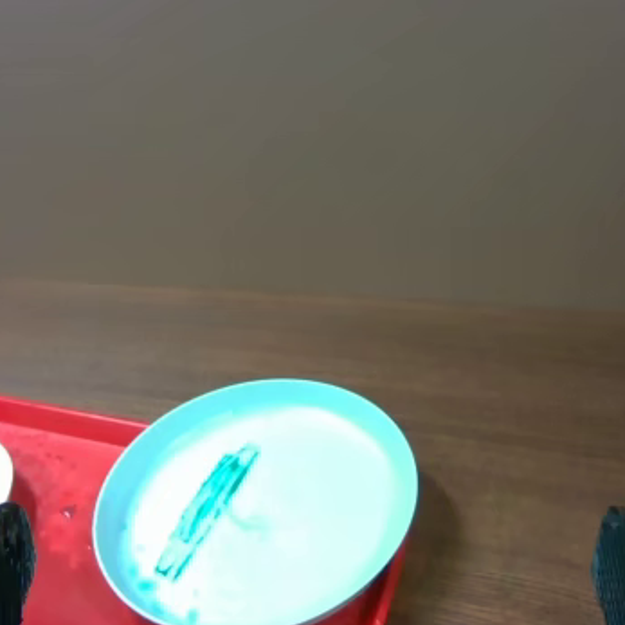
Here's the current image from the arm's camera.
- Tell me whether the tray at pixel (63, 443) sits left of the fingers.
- yes
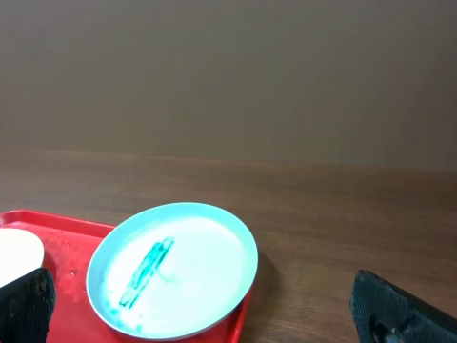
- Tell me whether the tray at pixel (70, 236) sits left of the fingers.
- yes
